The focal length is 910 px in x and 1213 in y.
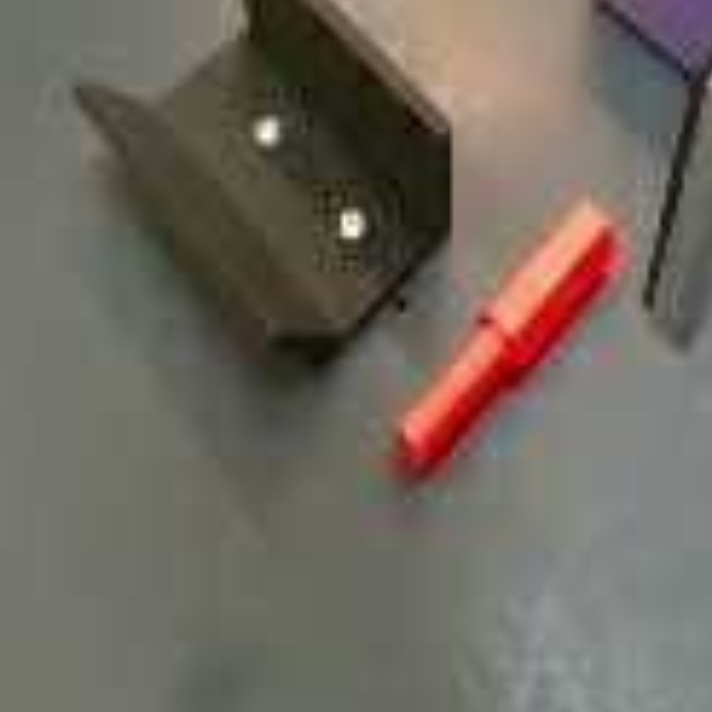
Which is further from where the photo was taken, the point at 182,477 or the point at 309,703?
the point at 182,477

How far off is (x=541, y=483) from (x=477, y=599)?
1.52 inches

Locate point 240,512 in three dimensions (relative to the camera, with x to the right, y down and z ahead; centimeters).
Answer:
(-3.9, 4.0, 31.7)

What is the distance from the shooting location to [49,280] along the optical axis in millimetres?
360

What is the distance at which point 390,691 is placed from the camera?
29.0 centimetres

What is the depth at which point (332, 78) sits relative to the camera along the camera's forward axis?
35.4cm

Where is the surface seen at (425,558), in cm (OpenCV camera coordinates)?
(2.4, 5.0, 30.6)

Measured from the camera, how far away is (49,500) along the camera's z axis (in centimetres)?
32.4

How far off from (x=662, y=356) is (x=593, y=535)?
2.42 inches

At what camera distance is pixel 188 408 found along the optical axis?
33.4cm

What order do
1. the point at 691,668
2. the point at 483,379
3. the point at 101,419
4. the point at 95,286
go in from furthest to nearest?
the point at 95,286, the point at 101,419, the point at 483,379, the point at 691,668

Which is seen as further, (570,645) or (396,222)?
(396,222)

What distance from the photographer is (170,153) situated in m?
0.354

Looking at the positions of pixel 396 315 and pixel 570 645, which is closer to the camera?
pixel 570 645

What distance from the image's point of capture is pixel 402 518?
0.312 meters

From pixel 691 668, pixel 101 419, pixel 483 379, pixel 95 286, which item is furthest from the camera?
pixel 95 286

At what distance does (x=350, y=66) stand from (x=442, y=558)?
0.462 ft

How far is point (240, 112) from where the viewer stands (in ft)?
1.240

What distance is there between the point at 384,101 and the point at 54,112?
0.502 feet

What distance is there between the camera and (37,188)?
379 millimetres

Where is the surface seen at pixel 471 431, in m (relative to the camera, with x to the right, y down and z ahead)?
(0.042, 0.020, 0.322)

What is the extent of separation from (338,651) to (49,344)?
0.465ft

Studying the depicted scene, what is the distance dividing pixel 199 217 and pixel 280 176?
0.049m
